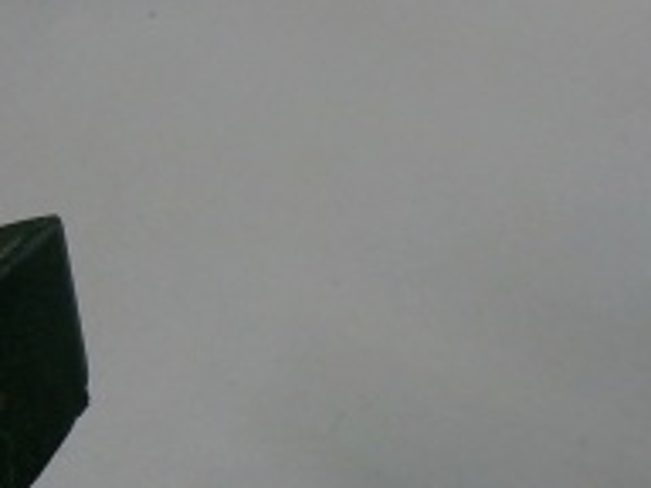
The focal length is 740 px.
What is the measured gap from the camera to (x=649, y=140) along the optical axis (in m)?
0.209

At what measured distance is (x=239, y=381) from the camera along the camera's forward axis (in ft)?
0.582

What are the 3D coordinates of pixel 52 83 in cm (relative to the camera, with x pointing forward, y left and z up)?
(31.2, 11.0, 6.6)

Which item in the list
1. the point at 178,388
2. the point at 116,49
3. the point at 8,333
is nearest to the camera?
the point at 8,333

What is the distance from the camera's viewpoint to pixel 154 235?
8.83 inches

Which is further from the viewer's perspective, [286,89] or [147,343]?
[286,89]

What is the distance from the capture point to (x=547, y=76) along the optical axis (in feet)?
0.800

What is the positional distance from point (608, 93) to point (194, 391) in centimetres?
15.7

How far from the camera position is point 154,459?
0.545ft

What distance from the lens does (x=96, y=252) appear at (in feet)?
0.737

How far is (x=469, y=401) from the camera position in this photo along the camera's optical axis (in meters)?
0.159

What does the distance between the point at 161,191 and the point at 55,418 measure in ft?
0.528

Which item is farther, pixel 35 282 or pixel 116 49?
pixel 116 49

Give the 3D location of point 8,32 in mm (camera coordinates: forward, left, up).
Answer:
(359, 147, 99)

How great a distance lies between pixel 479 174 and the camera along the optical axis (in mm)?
214

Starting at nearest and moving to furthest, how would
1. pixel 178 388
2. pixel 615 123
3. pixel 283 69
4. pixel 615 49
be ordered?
pixel 178 388 < pixel 615 123 < pixel 615 49 < pixel 283 69

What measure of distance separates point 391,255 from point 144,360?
0.225ft

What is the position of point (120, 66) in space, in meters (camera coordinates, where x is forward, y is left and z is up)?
(0.310, 0.083, 0.073)

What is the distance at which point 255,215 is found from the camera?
8.72 inches

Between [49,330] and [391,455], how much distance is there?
89 mm

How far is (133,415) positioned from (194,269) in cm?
4.7

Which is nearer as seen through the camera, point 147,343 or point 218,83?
point 147,343

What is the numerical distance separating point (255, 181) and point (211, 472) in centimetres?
10.0
